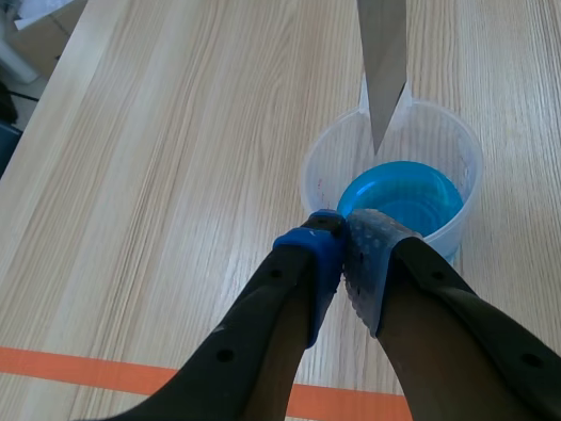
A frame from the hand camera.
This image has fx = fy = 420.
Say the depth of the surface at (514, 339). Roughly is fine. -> 0.07 m
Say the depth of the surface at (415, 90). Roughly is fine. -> 0.35 m
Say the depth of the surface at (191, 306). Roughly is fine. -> 0.32 m
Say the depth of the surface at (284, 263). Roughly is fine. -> 0.10 m
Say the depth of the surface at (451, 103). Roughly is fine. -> 0.33 m
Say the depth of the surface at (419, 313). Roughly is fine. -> 0.09 m
